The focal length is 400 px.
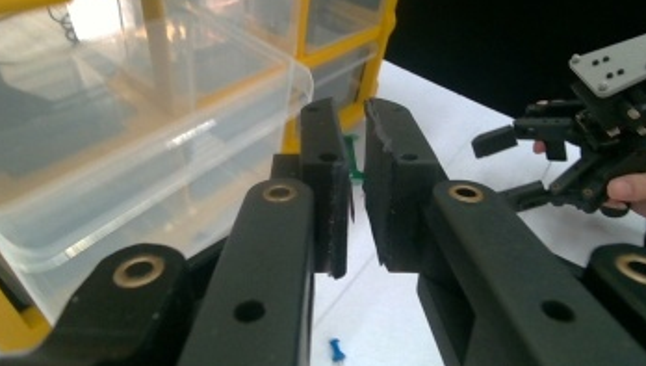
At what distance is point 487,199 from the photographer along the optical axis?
0.251 ft

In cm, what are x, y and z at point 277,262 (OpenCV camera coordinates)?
(-0.7, 1.2, 6.2)

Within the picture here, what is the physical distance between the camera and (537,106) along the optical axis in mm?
381

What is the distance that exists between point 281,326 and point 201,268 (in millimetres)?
29

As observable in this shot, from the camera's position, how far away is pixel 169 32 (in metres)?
0.213

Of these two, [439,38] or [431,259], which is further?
[439,38]

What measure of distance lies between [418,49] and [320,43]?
736 millimetres

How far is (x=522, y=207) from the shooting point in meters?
0.333

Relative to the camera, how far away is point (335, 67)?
36.9 centimetres

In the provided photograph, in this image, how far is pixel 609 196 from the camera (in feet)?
1.041

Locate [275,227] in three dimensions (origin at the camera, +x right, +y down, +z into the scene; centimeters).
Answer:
(-0.8, 0.8, 6.9)

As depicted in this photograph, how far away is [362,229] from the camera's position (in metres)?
0.365

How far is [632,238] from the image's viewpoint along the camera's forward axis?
0.403 meters

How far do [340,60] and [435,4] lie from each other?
67.4 centimetres

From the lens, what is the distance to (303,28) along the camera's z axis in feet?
1.003

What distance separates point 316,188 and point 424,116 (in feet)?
1.488

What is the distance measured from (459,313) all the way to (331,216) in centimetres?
3.2

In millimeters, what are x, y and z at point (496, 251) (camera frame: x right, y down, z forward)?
(27, 11, 63)

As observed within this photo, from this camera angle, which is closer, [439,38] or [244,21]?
[244,21]

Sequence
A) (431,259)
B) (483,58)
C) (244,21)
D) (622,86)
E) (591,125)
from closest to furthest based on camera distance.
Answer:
(431,259) < (244,21) < (622,86) < (591,125) < (483,58)

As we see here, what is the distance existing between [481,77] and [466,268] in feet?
3.169

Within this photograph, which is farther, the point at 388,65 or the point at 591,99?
the point at 388,65

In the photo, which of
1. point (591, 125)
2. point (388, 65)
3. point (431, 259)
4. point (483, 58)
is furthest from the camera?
point (483, 58)
